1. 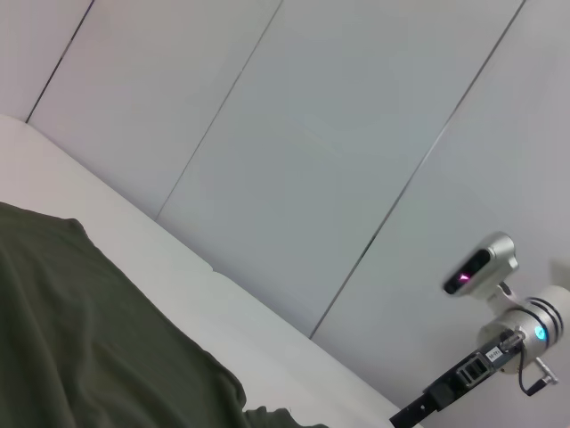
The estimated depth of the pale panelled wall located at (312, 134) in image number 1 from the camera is 961 mm.
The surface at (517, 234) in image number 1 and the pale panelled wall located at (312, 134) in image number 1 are 373 mm apart.
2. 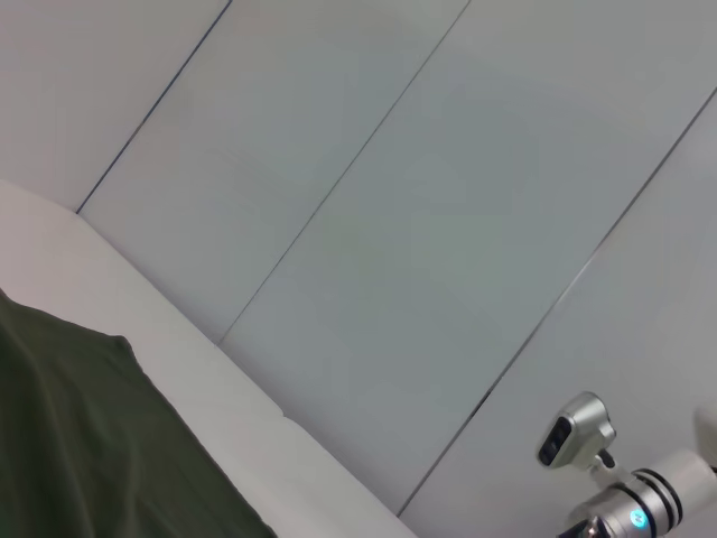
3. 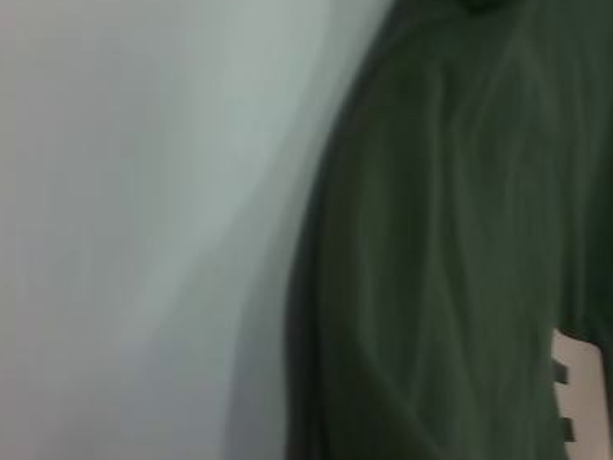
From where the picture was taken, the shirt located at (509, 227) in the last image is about 318 mm away.
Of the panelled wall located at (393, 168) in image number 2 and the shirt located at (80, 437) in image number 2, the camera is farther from the panelled wall.
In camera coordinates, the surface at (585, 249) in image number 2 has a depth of 905 mm.
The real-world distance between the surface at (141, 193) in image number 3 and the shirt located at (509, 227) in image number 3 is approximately 169 mm.
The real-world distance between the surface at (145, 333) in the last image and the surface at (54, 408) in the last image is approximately 24 mm.
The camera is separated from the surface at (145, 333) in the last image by 175 mm.
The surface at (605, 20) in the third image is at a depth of 457 mm.
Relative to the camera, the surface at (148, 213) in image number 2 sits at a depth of 1184 mm.
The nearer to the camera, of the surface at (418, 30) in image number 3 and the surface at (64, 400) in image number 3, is the surface at (64, 400) in image number 3.
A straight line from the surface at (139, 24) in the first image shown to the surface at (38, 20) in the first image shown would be 193 mm long.
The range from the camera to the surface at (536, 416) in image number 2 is 876 mm.
